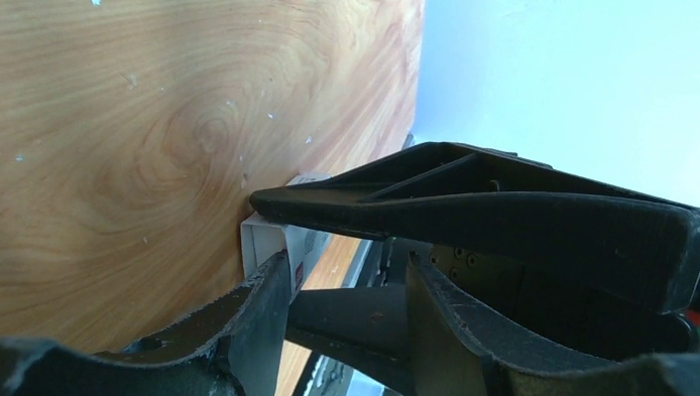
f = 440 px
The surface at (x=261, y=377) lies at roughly 95 mm from the camera.
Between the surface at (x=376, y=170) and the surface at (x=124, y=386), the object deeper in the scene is the surface at (x=376, y=170).
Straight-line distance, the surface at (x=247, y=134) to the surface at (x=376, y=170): 49 mm.
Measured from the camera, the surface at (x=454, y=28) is 656 mm away.
